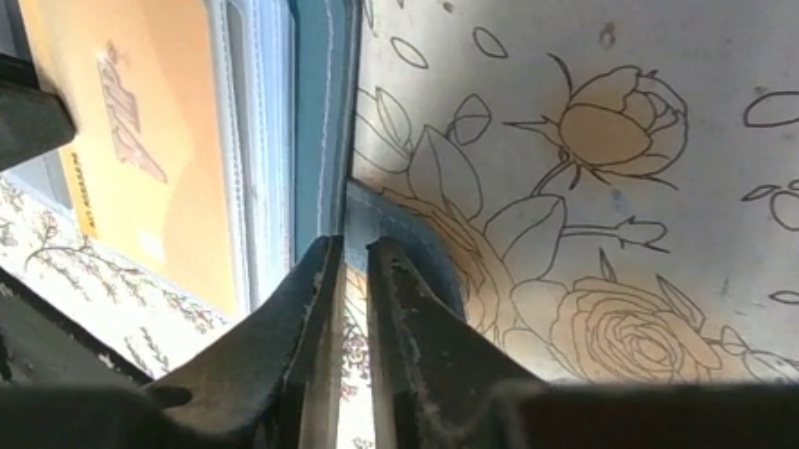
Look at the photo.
> Forward gap along the tool axis between gripper tips and the orange card located at (115, 26) (centimetres)? Just the number.
3.8
> Is the gripper's aim off the orange card located at (115, 26) by no more than 3cm? Answer yes or no.
No
